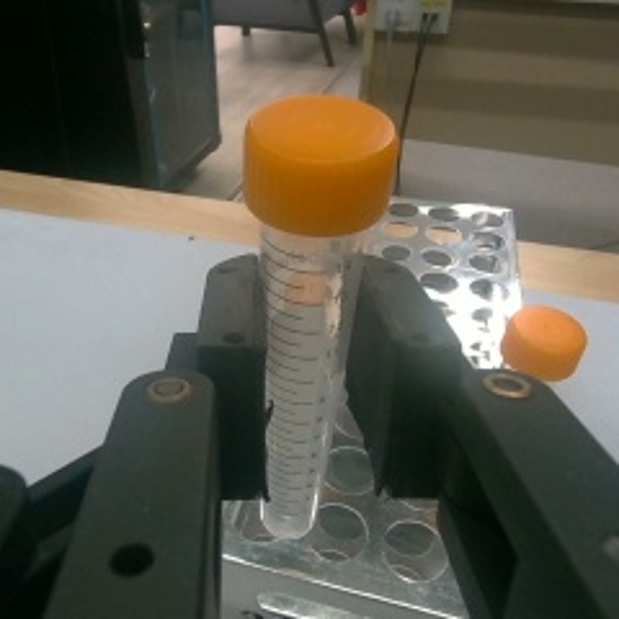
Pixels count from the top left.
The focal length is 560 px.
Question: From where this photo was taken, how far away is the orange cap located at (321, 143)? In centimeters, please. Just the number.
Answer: 6

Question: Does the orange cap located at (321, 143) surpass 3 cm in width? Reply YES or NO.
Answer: NO

